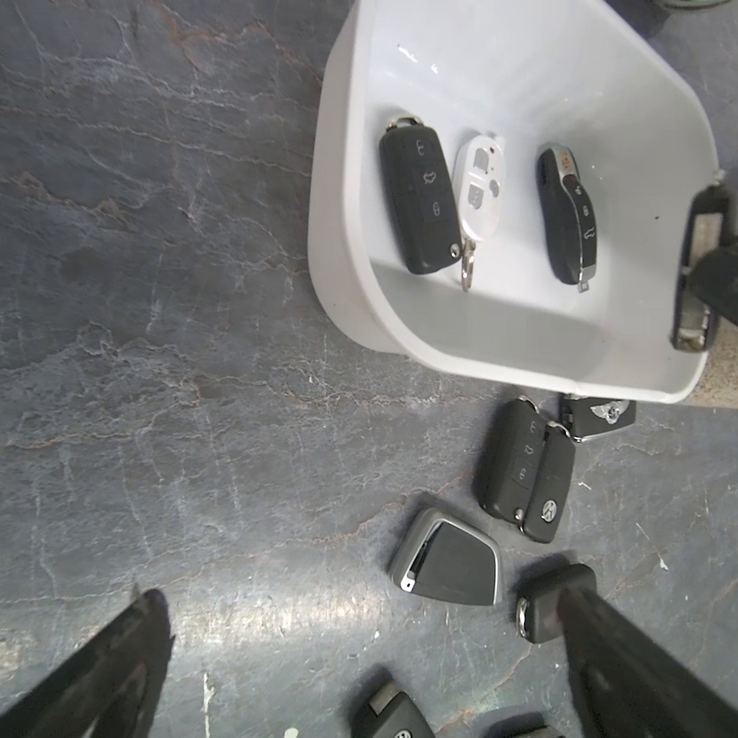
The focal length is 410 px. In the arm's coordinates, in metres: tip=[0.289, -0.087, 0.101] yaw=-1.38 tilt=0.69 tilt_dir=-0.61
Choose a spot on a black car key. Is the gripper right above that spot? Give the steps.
Black car key: pixel (419, 190)
Where the gripper would land: (250, 497)
Gap right in the picture ≈ 0.074 m
Gap up in the picture ≈ 0.130 m
Picture right, in the arm's axes = (cos(yaw), sin(yaw)) = (cos(-1.38), sin(-1.38)) = (0.190, -0.982)
Picture up, in the arm's axes = (-sin(yaw), cos(yaw)) = (0.982, 0.190)
Move = gap right × picture right + gap up × picture up = 0.074 × (0.190, -0.982) + 0.130 × (0.982, 0.190) = (0.142, -0.048) m
Goal = tip + move = (0.289, -0.087) + (0.142, -0.048) = (0.431, -0.135) m
Distance to move = √(0.142² + (-0.048)²) = 0.150 m
Lined up (within 0.02 m)? 0.150 ≥ 0.02, so no
